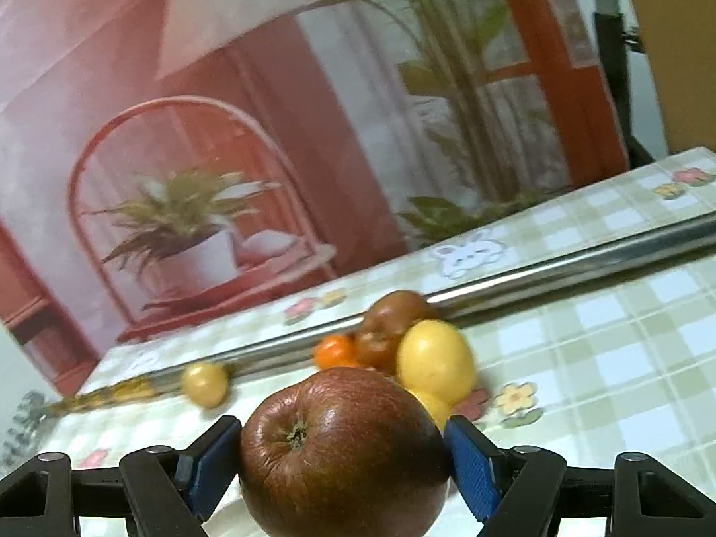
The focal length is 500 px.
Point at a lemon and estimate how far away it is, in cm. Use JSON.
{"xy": [434, 356], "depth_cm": 32.3}
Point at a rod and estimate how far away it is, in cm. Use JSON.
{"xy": [577, 270], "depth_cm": 36.8}
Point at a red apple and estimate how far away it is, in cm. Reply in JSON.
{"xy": [346, 464], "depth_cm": 11.4}
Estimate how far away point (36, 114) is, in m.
0.68
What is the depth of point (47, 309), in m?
0.89
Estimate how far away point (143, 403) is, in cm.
55.6
